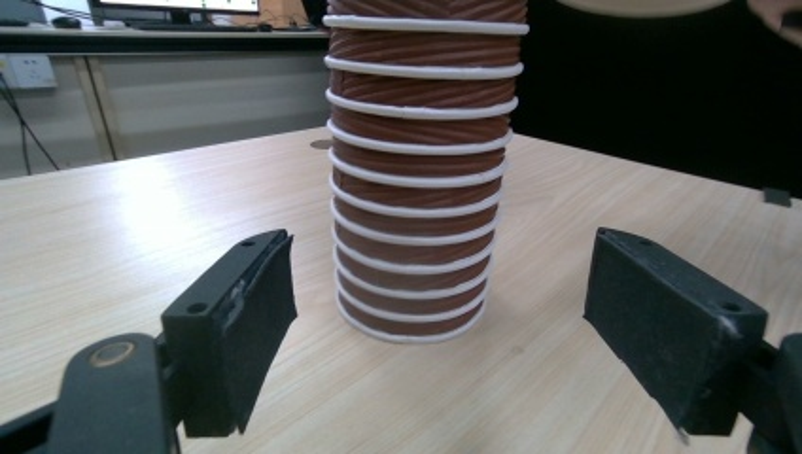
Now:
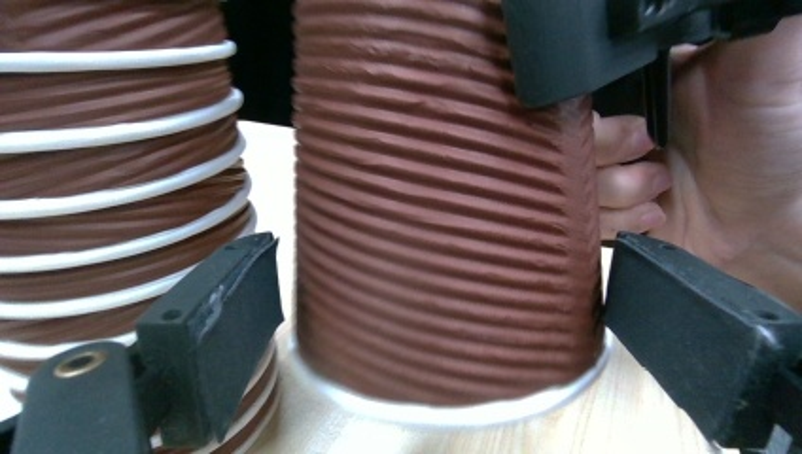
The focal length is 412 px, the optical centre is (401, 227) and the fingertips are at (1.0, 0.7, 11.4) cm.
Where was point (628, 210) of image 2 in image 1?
out of view
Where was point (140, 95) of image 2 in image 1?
[468, 50]
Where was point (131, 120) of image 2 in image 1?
[460, 67]
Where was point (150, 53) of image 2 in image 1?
[481, 24]
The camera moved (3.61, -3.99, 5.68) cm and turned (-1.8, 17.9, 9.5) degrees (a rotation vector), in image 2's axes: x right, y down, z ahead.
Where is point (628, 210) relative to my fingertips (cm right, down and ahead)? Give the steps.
Match in image 1: out of view, so can't triangulate
Estimated depth ≈ 16.1 cm
Right of the camera = (x − centre x) × depth ÷ focal length = (628 − 401) × 16.1 ÷ 412 = 8.9 cm
Down from the camera = (y − centre y) × depth ÷ focal length = (210 − 227) × 16.1 ÷ 412 = -0.7 cm
From the fingertips = (right, down, depth) − fingertips = (8.9, -0.7, 16.1) − (1.0, 0.7, 11.4) = (7.9, -1.4, 4.7) cm
Is that point where the fingertips would close? no
